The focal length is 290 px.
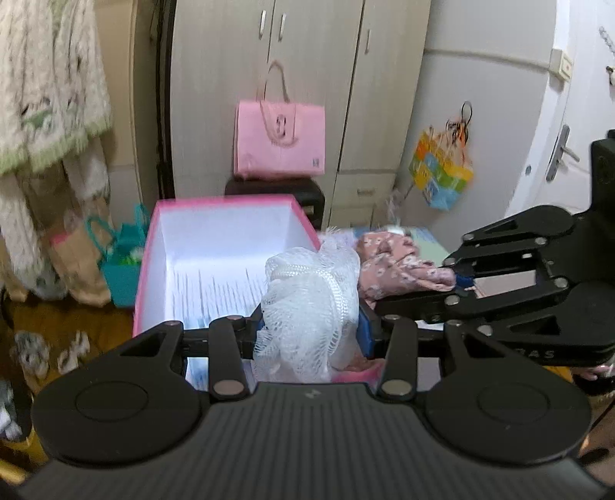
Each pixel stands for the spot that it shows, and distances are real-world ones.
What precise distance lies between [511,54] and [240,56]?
927 millimetres

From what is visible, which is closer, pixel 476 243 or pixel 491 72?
pixel 476 243

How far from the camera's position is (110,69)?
721mm

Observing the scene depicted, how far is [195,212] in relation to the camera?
379 millimetres

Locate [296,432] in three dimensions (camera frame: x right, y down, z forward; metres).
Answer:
(-0.003, 0.037, 0.046)

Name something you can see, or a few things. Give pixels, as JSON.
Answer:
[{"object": "white mesh pouf", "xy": [307, 304]}]

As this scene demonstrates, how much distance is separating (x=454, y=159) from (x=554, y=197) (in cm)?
45.3

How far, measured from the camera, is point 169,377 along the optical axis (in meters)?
0.059

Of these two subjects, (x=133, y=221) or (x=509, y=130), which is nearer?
(x=509, y=130)

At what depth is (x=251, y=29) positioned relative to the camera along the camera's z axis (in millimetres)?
769

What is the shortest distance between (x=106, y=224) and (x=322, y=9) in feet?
3.662

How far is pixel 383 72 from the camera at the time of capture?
1.023m

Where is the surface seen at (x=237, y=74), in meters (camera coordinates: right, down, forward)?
(-0.250, -0.562, 0.847)

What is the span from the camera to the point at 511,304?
4.54 inches

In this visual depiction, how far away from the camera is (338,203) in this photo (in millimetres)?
1338

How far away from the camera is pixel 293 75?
91.9cm

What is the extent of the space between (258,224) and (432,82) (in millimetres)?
1103

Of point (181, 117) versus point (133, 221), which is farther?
point (133, 221)
